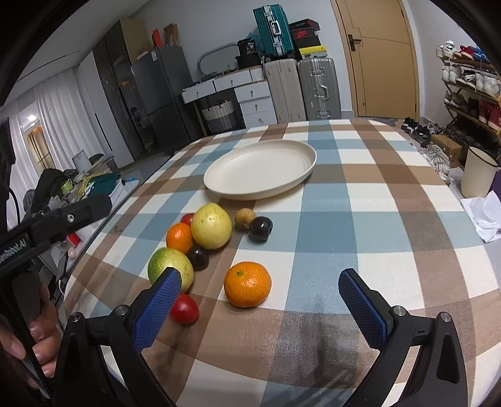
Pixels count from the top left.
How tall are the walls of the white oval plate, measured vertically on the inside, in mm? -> About 25 mm.
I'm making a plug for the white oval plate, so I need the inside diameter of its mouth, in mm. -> About 190 mm.
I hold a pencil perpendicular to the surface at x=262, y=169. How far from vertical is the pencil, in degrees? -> About 3 deg.
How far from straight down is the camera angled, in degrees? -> About 55 deg.
